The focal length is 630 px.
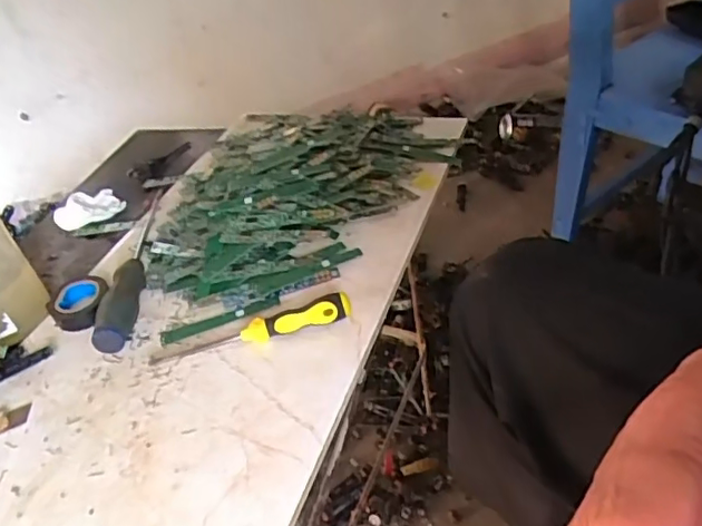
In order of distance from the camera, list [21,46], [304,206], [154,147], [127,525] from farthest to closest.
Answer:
[21,46]
[154,147]
[304,206]
[127,525]

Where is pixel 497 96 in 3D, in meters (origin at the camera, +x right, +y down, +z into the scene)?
(0.282, -0.321, 1.205)

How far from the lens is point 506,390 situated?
0.393m

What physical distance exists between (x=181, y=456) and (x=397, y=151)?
0.363 metres

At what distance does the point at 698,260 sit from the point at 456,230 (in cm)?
40.1

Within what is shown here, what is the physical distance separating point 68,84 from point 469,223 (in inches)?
32.75

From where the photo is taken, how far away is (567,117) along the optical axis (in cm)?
74.4

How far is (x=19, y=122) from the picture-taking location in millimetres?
1248

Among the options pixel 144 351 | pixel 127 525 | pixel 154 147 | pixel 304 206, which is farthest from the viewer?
pixel 154 147

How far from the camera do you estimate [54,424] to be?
45.5 cm

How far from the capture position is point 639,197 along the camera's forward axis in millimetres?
1077

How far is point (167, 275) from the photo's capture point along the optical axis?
556 millimetres

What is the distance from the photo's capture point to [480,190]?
47.09 inches

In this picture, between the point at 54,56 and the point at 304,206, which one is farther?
the point at 54,56

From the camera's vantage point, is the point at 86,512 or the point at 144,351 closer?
the point at 86,512

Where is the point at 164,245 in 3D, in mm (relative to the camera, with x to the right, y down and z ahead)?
(-175, -16, 586)

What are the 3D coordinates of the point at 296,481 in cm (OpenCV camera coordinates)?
(-3.4, 13.8, 39.4)

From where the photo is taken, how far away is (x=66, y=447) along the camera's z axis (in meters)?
0.437

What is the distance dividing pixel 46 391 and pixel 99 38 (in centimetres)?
94.3

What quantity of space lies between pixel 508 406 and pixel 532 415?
0.050ft

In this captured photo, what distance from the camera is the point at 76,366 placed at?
1.634 feet

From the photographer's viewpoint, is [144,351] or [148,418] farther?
[144,351]

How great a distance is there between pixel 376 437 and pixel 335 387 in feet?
1.610
